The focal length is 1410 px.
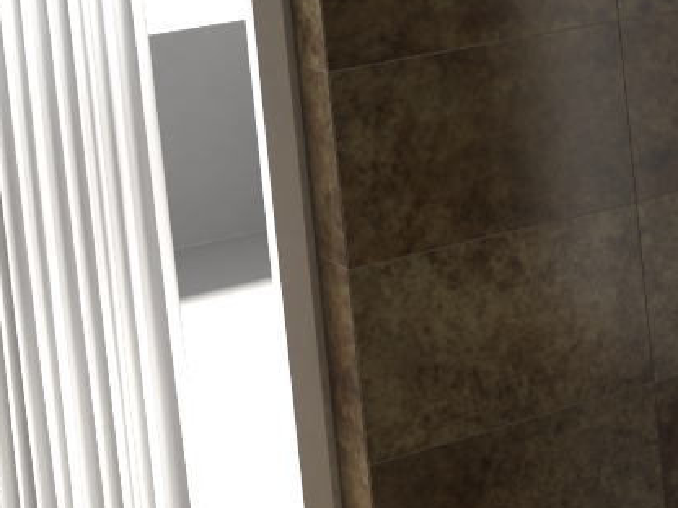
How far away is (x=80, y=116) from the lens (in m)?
2.34

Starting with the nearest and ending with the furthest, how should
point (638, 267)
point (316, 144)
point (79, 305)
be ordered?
point (79, 305), point (316, 144), point (638, 267)

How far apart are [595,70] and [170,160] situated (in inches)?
105

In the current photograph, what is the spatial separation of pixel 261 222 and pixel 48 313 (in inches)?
123

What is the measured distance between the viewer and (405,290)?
107 inches

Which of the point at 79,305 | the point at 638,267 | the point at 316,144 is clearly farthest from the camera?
the point at 638,267

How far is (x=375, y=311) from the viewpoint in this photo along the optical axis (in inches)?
106

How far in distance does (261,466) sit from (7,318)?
1.44 m

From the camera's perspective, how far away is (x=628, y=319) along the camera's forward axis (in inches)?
117

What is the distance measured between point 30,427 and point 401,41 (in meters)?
0.92

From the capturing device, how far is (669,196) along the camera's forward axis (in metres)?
2.96

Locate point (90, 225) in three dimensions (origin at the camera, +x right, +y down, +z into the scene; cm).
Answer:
(-40, -4, 236)

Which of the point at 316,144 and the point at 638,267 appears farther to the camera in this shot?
the point at 638,267

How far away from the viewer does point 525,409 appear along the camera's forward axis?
9.51 feet

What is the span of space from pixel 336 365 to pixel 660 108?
811mm

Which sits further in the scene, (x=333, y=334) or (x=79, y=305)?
(x=333, y=334)

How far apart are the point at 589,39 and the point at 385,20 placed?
0.45 metres

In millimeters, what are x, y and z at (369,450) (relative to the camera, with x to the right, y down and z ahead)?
(46, 336, 2754)

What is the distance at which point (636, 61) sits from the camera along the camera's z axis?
2851 mm

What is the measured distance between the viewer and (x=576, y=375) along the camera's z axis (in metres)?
2.94

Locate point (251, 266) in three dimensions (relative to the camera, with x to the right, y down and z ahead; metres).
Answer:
(-0.30, 0.04, 5.09)

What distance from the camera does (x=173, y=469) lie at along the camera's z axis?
251cm

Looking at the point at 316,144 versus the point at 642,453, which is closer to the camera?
the point at 316,144
